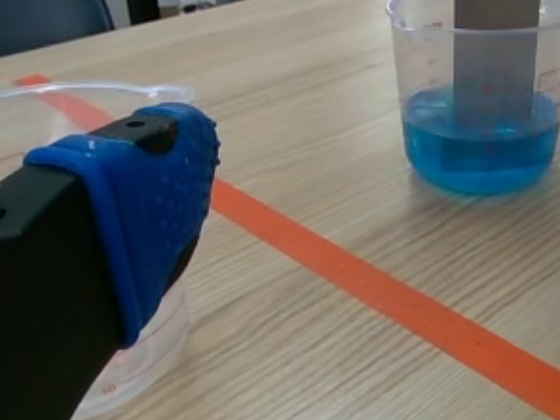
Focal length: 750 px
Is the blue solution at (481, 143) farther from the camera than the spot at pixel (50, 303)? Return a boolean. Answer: True
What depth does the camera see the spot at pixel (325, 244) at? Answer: 33.0 cm
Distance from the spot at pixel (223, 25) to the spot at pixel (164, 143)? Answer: 56.8 cm
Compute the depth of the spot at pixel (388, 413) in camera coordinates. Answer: 24.0 cm
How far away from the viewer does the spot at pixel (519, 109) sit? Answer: 32.5 cm
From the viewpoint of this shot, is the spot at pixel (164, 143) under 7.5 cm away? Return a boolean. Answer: False
